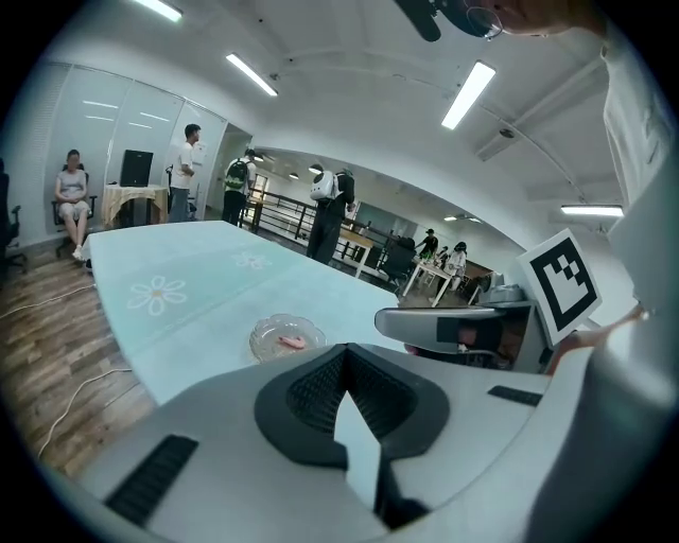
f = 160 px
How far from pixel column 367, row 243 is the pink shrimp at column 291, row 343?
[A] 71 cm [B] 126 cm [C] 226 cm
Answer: [C]
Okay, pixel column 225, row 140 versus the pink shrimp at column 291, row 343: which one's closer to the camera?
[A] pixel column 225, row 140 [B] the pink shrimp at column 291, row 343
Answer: [B]
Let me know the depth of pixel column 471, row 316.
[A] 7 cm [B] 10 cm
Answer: [B]
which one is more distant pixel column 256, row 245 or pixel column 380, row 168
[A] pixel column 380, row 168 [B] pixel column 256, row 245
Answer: [A]
